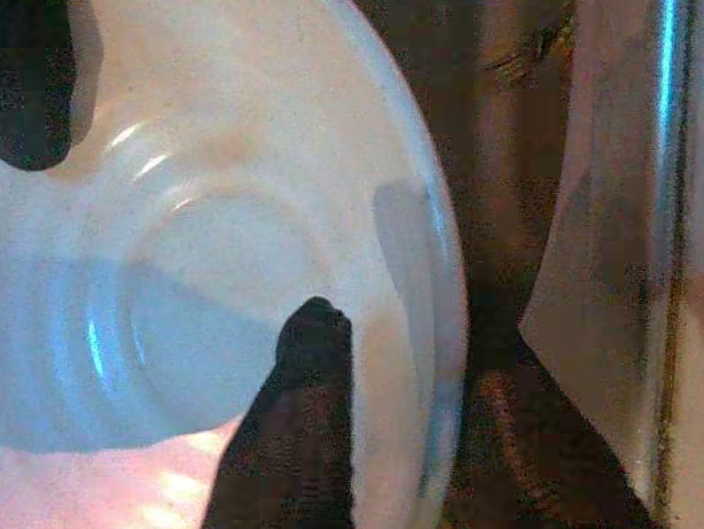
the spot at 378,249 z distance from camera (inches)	4
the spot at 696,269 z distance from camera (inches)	4
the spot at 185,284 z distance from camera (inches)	6
